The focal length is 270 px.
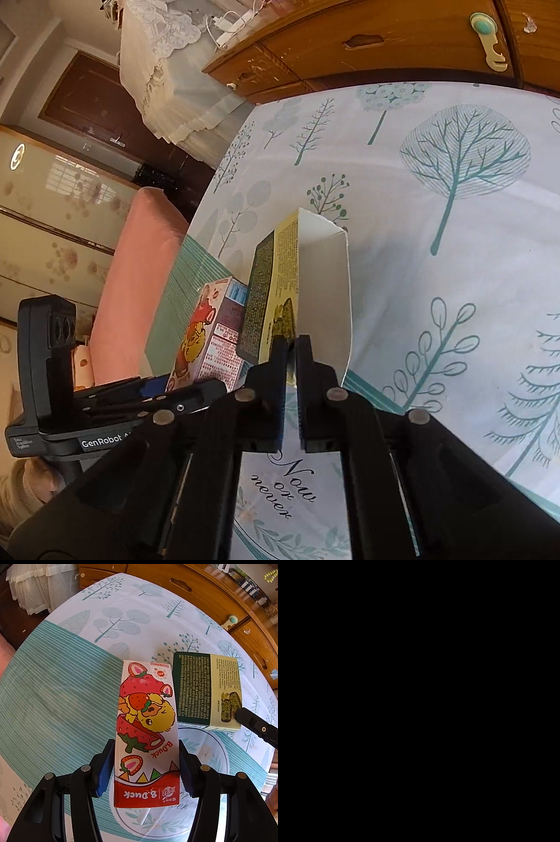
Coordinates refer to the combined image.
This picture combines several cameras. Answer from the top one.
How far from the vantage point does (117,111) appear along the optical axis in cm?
223.5

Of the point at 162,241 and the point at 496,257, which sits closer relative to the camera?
the point at 496,257

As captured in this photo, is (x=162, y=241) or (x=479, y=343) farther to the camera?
(x=162, y=241)

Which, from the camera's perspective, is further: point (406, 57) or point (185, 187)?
point (185, 187)

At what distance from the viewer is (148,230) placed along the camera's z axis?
110.4 centimetres

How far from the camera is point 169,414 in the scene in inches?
2.75

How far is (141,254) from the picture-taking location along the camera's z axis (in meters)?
1.09

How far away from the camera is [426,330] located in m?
0.13

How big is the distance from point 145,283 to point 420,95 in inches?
40.20

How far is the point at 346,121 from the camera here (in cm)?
22.2

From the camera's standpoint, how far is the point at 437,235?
5.52 inches

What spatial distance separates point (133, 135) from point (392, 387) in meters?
3.50

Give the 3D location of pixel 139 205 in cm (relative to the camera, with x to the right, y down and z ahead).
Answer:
(-90.8, -46.5, 149.0)

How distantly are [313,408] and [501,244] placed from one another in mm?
132

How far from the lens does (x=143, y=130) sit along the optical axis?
2527 millimetres

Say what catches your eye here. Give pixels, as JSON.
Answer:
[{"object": "open green box", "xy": [294, 280]}]

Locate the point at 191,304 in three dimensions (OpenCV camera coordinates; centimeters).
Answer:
(-11.7, 3.2, 33.7)

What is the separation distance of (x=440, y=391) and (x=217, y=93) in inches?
42.94
